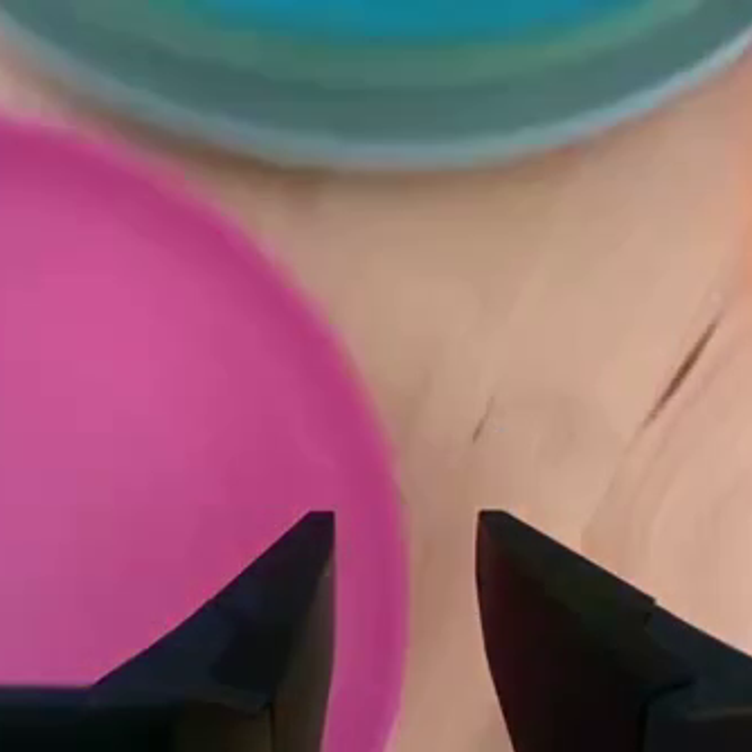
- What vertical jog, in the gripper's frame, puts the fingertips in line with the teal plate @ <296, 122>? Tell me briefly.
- Nudge it 60 mm up.
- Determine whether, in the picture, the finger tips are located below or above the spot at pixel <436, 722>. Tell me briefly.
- The finger tips appear above the spot at pixel <436, 722> in the picture.
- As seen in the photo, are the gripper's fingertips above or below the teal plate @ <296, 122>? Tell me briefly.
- In the photo, the gripper's fingertips are below the teal plate @ <296, 122>.
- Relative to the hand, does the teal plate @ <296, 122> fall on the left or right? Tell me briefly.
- For the teal plate @ <296, 122>, it's left.
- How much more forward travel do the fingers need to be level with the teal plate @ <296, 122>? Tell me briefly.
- 70 mm along the approach axis.
